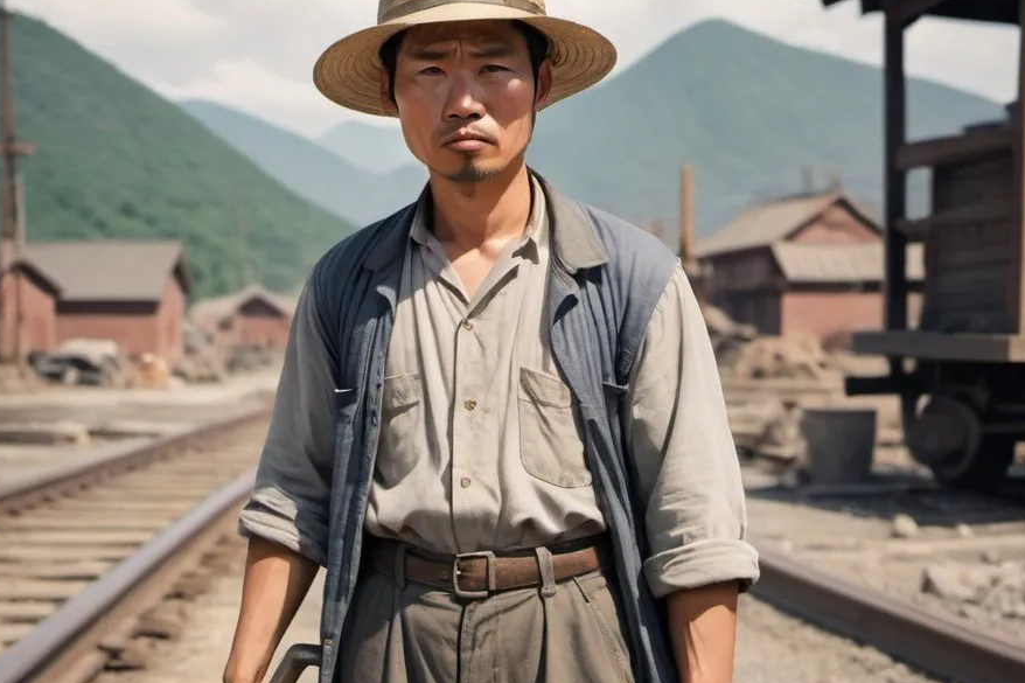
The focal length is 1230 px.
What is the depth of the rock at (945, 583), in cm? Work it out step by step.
Endpoints: (920, 584), (976, 591)
Real span ≈ 30.2 cm
Span in pixels = √((976 − 920)² + (591 − 584)²) = 56 px
Depth = focal length × real span ÷ span in pixels = 1230 × 30.2 ÷ 56 = 663.3 cm
